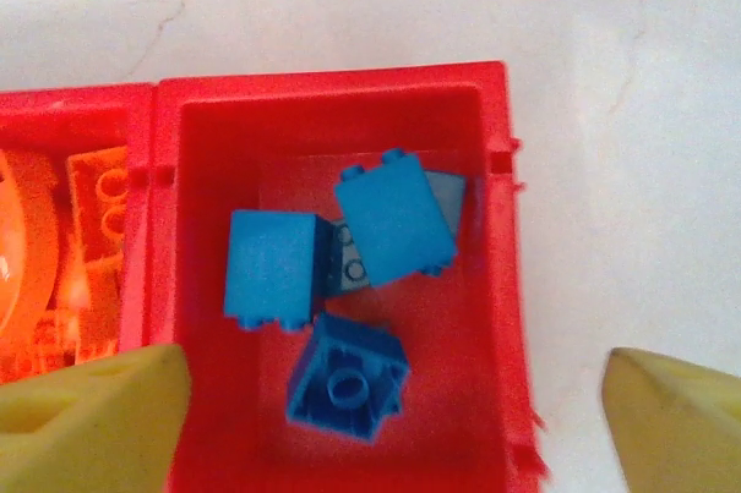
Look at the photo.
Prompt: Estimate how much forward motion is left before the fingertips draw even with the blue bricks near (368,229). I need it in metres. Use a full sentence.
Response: The gripper's remaining advance to be level with the blue bricks near (368,229) is 0.077 metres.

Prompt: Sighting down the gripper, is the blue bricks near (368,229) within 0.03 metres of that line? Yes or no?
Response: yes

